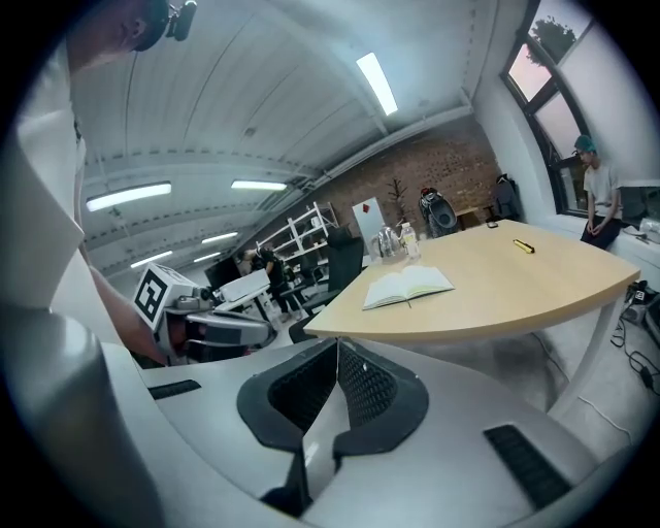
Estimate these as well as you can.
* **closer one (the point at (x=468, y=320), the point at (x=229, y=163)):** point at (x=468, y=320)
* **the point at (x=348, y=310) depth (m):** 0.52
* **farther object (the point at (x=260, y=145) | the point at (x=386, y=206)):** point at (x=386, y=206)
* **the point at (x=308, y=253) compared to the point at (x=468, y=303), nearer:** point at (x=468, y=303)
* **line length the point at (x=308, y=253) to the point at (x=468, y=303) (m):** 3.76
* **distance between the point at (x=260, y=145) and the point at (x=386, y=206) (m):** 2.71
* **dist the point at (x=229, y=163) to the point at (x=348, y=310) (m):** 2.76
